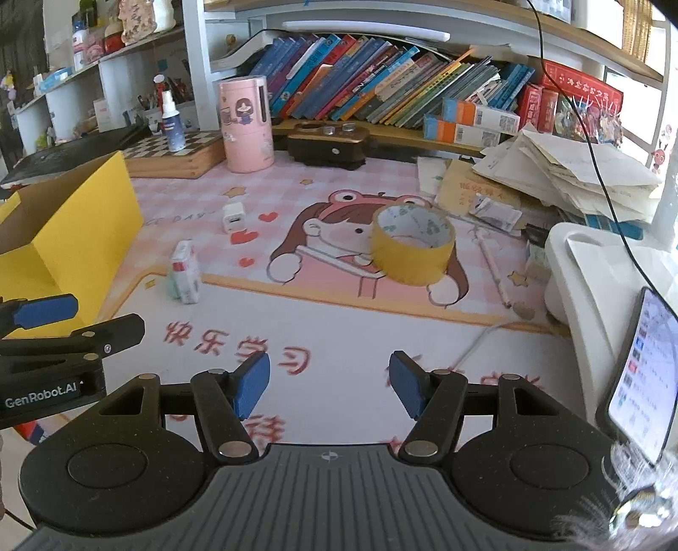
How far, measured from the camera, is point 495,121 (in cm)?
45.2

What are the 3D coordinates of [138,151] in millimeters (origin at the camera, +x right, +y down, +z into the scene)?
(-390, -269, 532)

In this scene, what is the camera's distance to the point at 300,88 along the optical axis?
0.56m

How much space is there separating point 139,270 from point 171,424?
20.3cm

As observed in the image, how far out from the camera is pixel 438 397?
76 mm

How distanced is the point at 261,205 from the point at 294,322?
21.1 centimetres

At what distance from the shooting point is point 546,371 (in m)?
0.22

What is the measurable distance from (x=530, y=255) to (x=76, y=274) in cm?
48.1

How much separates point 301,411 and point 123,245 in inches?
12.04

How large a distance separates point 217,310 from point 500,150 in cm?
51.1

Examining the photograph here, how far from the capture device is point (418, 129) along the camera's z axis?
21.88 inches

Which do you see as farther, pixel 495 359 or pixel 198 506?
pixel 495 359

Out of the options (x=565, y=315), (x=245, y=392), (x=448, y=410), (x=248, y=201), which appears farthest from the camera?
(x=248, y=201)

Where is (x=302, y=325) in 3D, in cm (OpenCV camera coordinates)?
(-2.1, 3.7, 26.5)

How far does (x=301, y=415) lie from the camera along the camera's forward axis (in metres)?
0.21

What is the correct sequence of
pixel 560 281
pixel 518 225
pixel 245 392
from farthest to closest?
pixel 518 225 > pixel 560 281 > pixel 245 392

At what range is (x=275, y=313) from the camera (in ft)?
0.90

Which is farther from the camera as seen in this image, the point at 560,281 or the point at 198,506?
the point at 560,281

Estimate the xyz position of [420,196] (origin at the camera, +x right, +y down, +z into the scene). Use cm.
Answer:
(13.4, -12.3, 42.9)

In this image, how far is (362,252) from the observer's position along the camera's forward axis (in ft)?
1.10

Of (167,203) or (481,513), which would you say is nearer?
(481,513)

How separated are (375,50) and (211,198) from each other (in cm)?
40.6

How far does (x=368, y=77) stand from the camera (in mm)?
511
